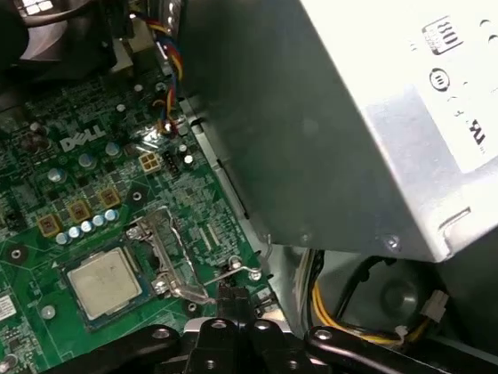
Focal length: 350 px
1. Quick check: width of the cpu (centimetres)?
3.5
